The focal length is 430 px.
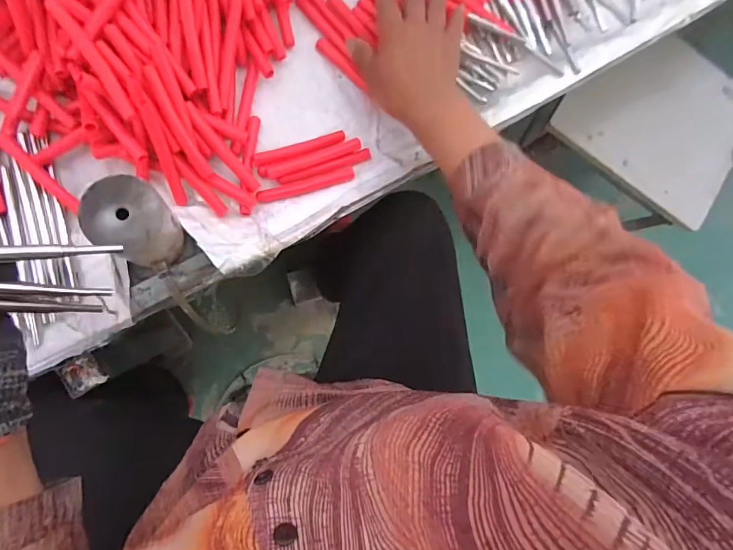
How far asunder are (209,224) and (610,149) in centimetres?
72.1

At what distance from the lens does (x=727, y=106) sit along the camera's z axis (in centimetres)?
83.8

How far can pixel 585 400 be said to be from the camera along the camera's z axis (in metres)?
0.251

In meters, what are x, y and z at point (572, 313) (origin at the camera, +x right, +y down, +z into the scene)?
(0.127, 0.024, 0.284)

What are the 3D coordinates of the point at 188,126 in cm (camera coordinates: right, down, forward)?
(-17.2, -14.2, 39.2)

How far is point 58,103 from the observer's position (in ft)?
1.250

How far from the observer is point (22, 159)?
14.83 inches

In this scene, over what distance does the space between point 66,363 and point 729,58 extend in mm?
1810

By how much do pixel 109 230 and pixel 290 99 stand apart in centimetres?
25.5

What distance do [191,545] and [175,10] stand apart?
432 mm

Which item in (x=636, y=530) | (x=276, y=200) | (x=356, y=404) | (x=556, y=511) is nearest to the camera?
(x=636, y=530)

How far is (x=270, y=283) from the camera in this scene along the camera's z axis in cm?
93.2

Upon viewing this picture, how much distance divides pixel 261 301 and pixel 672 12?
79.9 centimetres

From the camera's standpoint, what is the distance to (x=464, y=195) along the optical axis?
0.377 metres

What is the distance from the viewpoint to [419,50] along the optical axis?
16.05 inches

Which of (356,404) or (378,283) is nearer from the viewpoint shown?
(356,404)

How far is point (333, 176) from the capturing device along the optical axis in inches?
18.26

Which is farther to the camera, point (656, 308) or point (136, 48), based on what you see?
point (136, 48)

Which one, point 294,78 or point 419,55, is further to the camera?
point 294,78

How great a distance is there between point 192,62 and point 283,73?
0.340 ft

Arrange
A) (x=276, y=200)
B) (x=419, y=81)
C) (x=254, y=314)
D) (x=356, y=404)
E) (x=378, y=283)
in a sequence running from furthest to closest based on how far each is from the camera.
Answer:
(x=254, y=314) > (x=378, y=283) > (x=276, y=200) > (x=419, y=81) > (x=356, y=404)

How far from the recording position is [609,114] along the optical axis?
0.791 meters

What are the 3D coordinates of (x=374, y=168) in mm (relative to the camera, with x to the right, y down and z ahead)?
(7, -118, 473)
